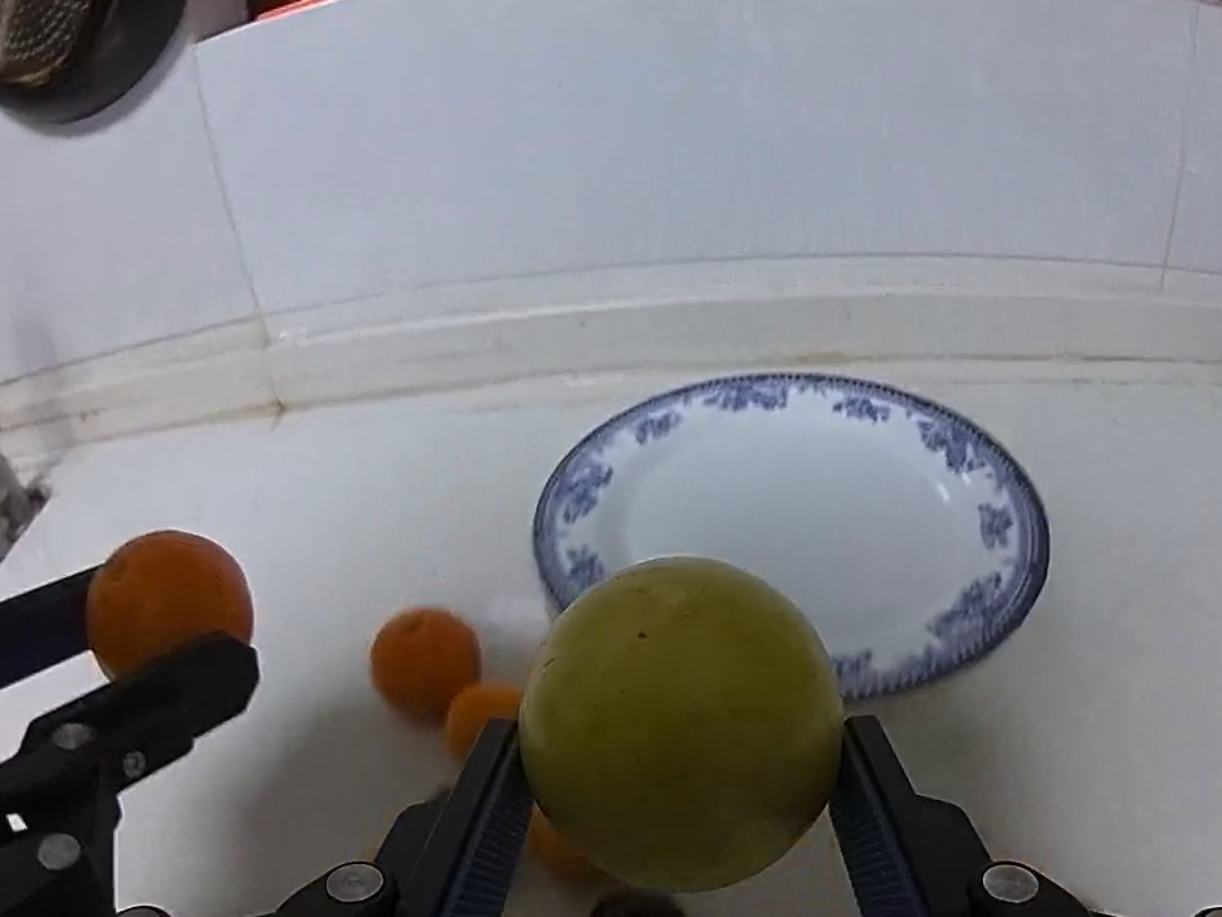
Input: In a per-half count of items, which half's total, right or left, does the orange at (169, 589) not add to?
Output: right
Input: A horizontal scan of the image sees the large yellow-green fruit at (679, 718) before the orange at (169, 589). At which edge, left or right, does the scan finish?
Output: left
